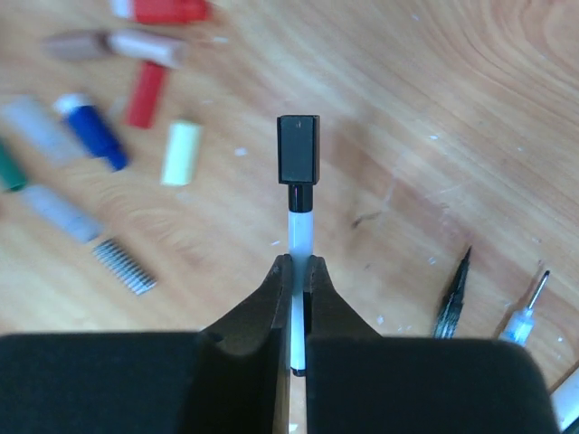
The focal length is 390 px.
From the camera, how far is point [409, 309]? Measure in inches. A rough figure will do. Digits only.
7
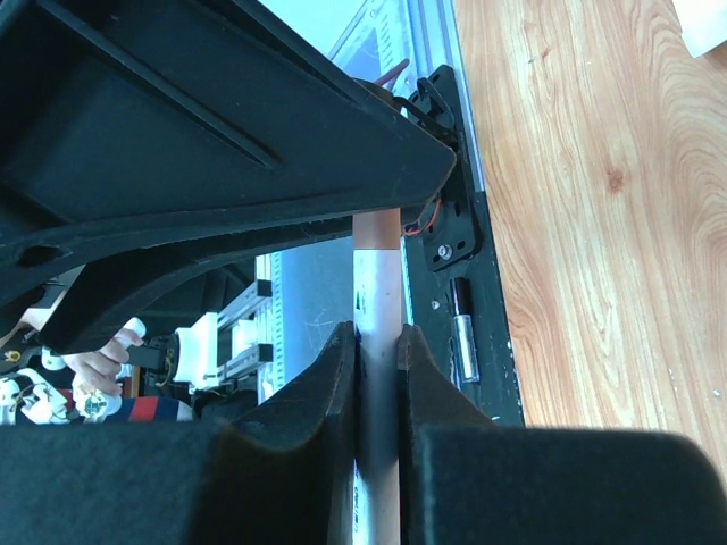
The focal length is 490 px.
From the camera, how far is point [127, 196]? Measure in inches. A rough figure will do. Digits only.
4
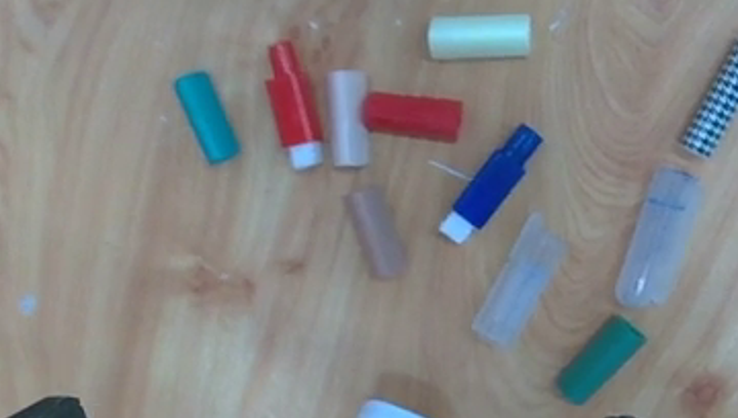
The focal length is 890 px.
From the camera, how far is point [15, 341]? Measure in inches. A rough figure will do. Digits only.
13
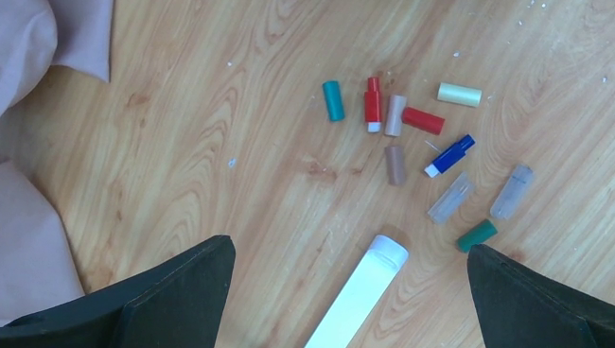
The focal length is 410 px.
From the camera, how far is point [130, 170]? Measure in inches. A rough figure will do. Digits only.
16
